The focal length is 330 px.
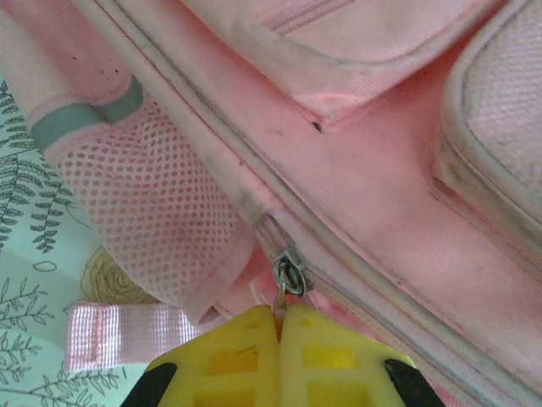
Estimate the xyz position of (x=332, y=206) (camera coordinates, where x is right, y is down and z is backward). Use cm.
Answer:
(1.6, 0.1, -9.3)

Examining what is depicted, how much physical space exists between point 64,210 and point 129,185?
0.186 ft

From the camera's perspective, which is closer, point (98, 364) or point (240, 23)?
point (240, 23)

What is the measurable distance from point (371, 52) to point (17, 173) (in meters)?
0.16

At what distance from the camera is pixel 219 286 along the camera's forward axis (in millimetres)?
116

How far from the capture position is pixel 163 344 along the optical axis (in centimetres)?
14.5

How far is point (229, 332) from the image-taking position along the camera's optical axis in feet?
0.25

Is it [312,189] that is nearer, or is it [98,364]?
[312,189]

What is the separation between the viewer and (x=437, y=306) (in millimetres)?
83

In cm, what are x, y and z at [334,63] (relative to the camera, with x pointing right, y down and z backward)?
(1.7, -4.0, -9.4)

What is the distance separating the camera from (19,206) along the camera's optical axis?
0.15 m

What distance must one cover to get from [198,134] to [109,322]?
9.7 centimetres

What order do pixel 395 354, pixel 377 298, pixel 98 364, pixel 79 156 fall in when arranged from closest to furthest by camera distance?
pixel 395 354 < pixel 377 298 < pixel 79 156 < pixel 98 364

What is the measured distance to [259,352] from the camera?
0.07 metres

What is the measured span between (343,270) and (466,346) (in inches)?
1.36

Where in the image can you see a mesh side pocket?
(144,220)

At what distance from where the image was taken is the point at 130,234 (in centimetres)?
11.4

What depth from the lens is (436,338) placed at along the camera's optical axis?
8.2 centimetres
